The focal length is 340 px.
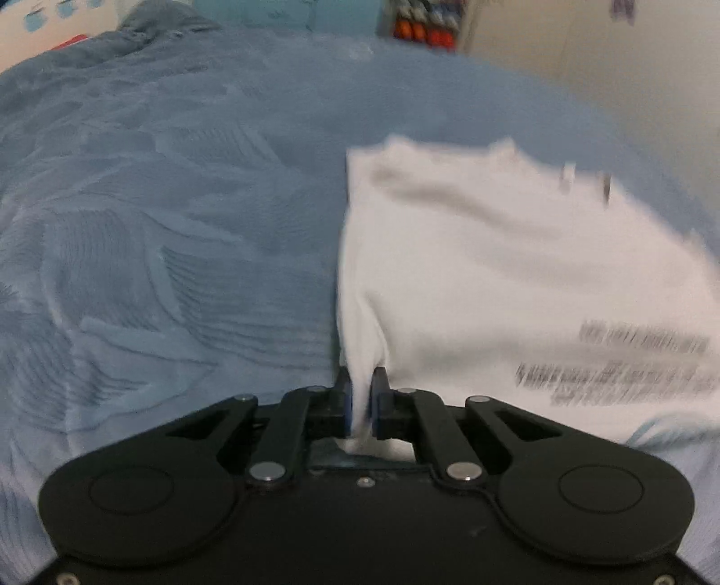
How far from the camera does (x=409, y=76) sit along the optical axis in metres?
0.545

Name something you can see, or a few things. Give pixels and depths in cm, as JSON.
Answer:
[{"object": "blue bedspread", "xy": [157, 248], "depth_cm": 19.5}, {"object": "white T-shirt", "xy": [495, 270], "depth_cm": 19.5}]

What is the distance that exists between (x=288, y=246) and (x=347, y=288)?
0.063 metres

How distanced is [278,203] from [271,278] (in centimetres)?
7.9

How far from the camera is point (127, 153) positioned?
27.1 cm

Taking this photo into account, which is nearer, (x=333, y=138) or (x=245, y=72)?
(x=333, y=138)

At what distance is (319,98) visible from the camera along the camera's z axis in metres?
0.402

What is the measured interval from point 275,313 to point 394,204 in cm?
11.4

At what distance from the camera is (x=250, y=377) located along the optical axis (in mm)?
152

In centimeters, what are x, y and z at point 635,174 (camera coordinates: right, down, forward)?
(49.0, -23.5, 44.4)

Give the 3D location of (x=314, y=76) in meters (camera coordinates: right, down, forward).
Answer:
(-0.095, -0.382, 0.472)

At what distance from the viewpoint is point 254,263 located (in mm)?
200

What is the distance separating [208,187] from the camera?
0.245 meters

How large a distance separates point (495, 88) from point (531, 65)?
1956 mm

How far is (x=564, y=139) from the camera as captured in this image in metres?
0.460

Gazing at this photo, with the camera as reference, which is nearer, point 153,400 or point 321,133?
point 153,400

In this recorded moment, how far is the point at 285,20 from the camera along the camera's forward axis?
1.333 meters

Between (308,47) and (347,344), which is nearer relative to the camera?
(347,344)
